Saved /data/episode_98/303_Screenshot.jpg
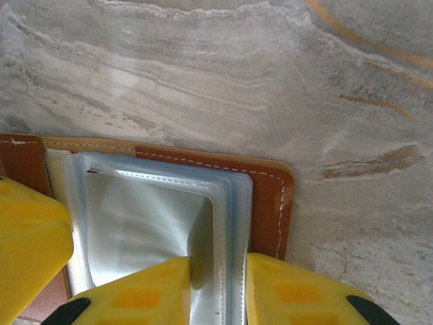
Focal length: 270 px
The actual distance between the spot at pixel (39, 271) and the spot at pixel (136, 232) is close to 3.4 cm.
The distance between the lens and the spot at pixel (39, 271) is 9.1 cm.
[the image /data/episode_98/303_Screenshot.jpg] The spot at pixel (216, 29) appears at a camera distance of 7.8 cm.
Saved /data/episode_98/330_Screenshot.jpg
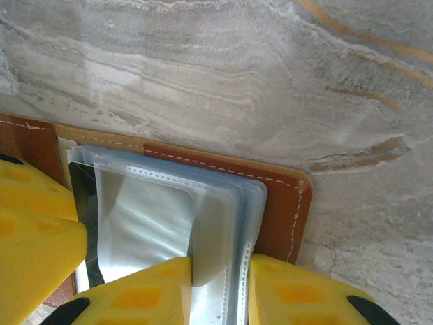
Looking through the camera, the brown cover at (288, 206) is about 8.4 cm away.
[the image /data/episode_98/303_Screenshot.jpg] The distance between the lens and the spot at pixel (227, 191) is 8.1 cm.
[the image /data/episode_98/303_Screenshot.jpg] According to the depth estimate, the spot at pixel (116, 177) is 9.5 cm from the camera.
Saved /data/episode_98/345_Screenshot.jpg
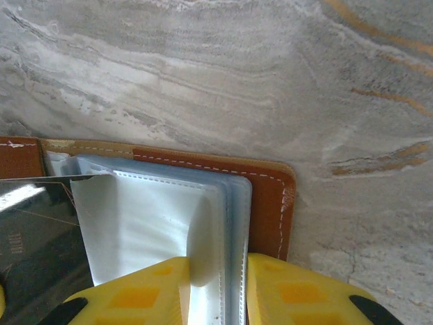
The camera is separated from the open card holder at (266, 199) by 8.5 cm.
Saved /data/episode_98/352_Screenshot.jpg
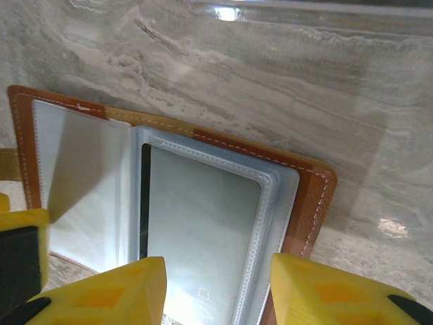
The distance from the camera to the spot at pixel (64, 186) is 14.6 cm.
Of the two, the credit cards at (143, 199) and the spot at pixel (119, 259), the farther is the spot at pixel (119, 259).
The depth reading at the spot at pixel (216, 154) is 10.2 cm.
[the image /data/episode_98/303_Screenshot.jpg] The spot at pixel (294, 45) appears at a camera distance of 7.2 cm.
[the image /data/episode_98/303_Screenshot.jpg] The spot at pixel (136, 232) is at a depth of 9.7 cm.
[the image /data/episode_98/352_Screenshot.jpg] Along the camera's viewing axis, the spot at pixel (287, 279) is 7.2 cm out.
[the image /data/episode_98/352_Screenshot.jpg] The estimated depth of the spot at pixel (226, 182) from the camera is 10.2 cm.
